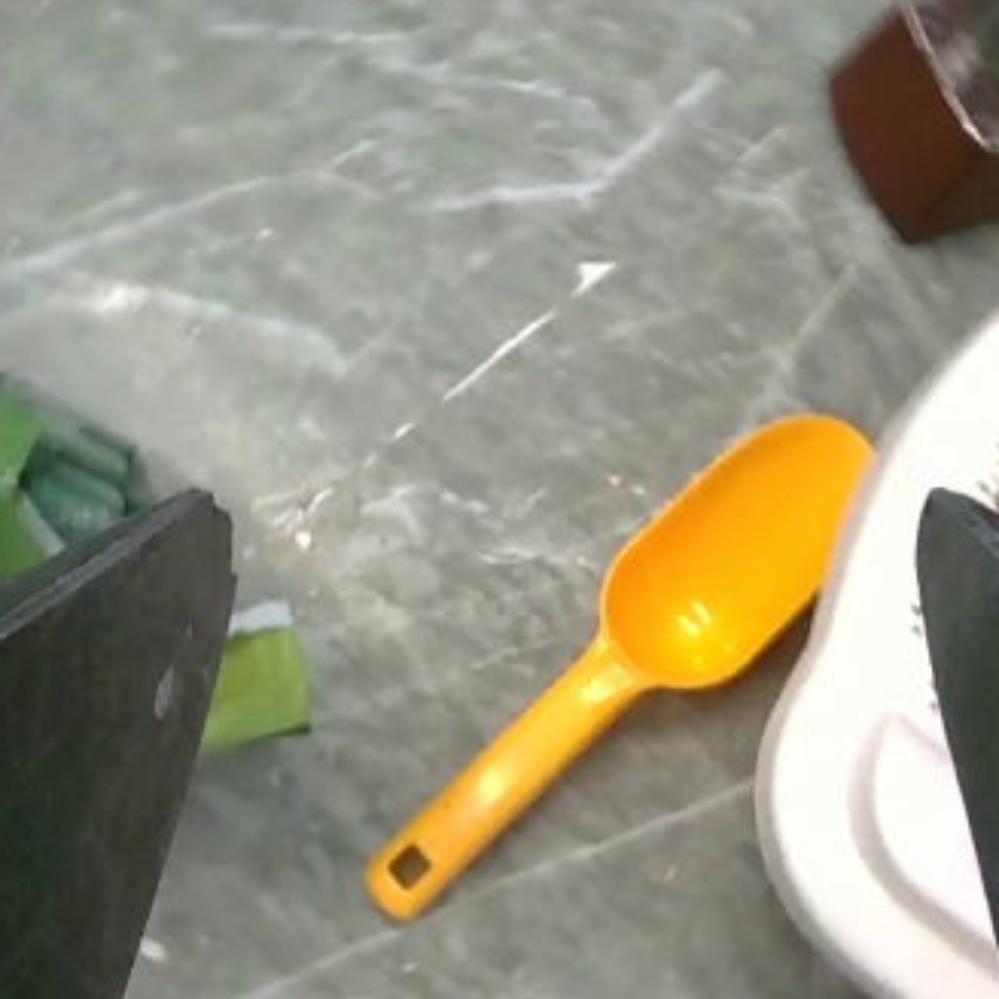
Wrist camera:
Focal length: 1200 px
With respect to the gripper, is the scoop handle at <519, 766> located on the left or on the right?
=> left
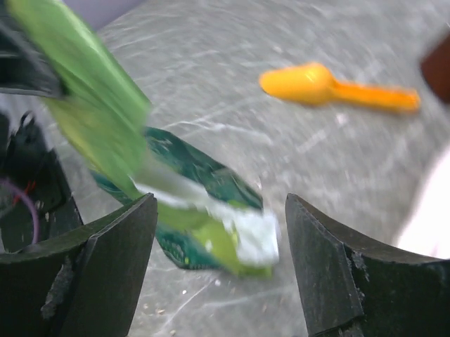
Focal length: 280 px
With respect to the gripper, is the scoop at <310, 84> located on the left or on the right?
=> right
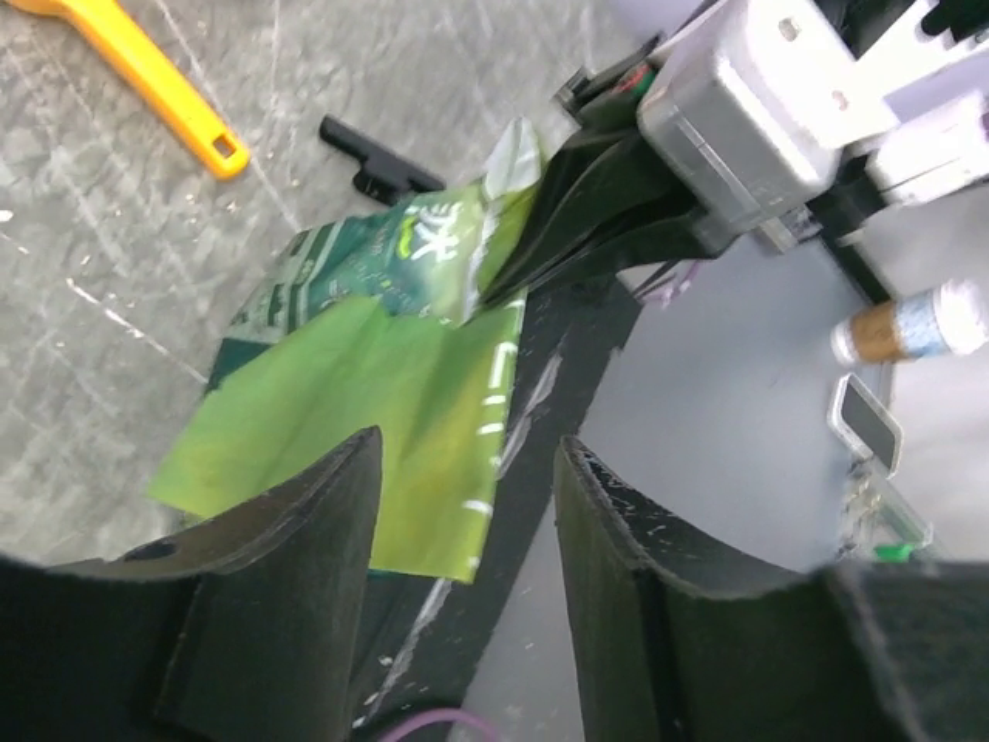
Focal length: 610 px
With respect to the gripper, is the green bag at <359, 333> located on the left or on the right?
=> left
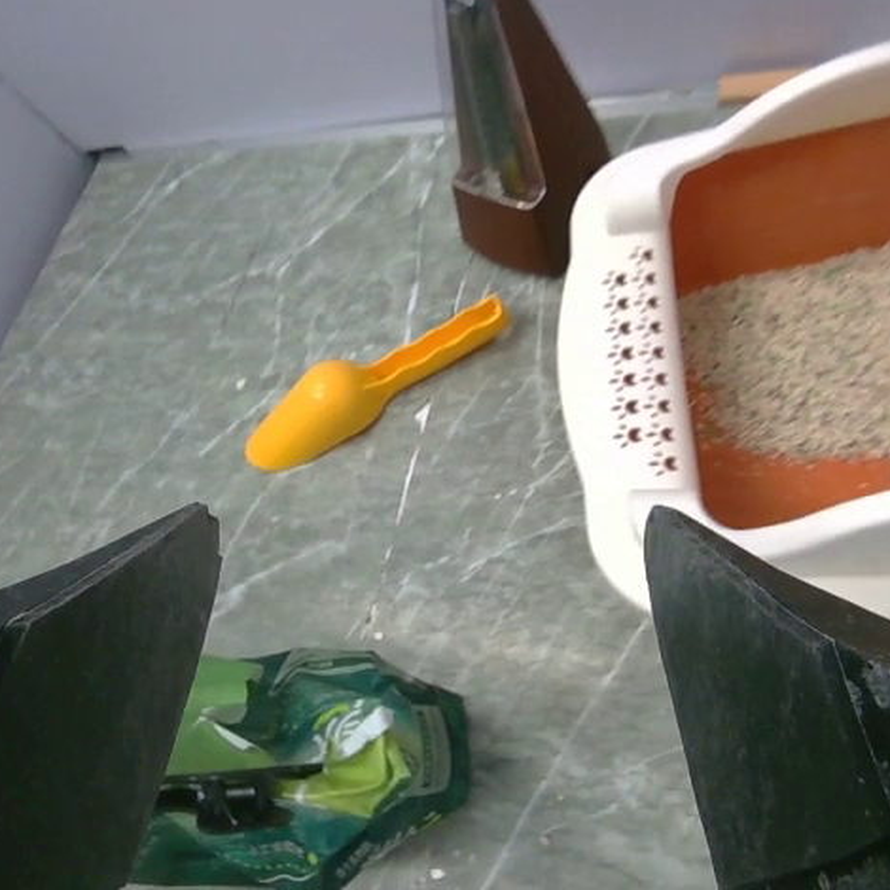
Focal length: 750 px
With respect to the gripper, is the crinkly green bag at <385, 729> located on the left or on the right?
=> left
